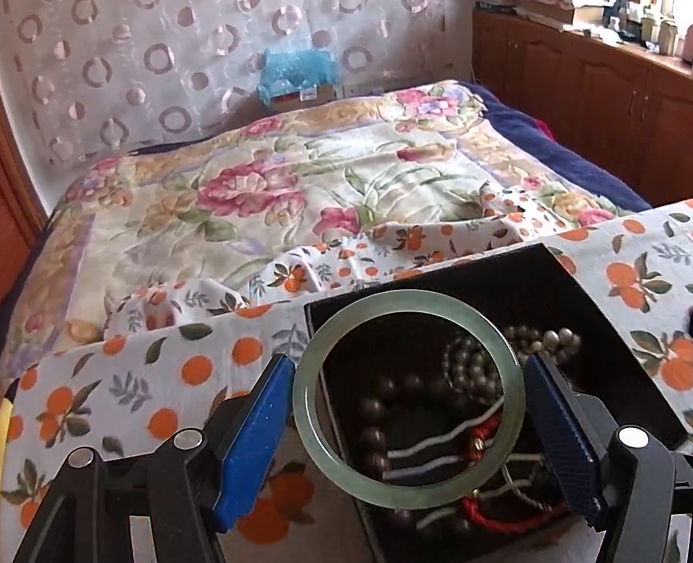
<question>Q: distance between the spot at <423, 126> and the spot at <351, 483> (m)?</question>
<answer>1.153</answer>
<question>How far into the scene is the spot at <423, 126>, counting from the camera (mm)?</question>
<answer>1112</answer>
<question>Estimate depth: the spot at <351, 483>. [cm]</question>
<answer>10.7</answer>
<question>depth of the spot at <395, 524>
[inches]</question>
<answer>5.7</answer>
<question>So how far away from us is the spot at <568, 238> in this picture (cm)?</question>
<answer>26.9</answer>
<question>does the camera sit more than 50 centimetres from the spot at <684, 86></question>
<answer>yes</answer>
